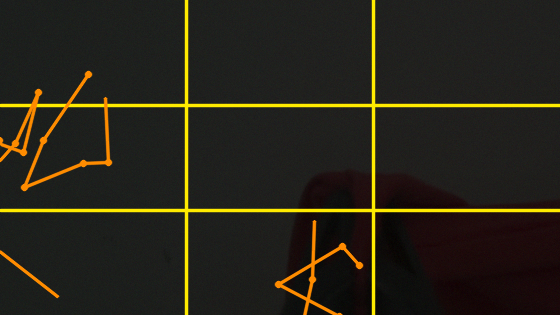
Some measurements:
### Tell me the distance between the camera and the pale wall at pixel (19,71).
24.4 cm.

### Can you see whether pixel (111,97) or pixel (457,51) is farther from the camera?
Pixel (457,51).

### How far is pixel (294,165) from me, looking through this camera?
28.9 cm.

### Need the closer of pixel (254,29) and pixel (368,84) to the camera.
Pixel (254,29).

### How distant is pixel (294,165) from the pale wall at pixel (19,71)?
15.2 cm.

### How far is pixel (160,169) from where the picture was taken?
26.9 cm.

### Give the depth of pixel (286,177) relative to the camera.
28.9 cm.

